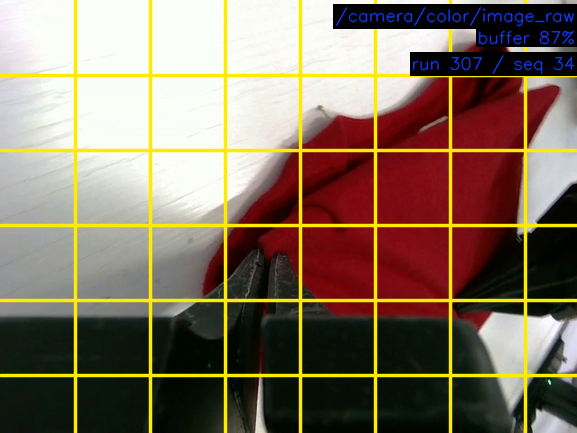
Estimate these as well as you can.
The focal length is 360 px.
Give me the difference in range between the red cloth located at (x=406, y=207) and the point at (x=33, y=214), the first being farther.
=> 9.8 centimetres.
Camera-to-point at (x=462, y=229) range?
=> 25.0 centimetres.
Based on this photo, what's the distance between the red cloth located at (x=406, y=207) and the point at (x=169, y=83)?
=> 14.6 centimetres.
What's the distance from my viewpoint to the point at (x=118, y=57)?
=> 11.6 centimetres.
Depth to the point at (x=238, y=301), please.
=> 9.1 centimetres.
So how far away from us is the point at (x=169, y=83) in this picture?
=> 12.8 centimetres.
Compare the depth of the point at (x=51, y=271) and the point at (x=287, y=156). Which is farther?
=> The point at (x=287, y=156).
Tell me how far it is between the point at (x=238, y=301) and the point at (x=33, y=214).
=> 7.4 centimetres.
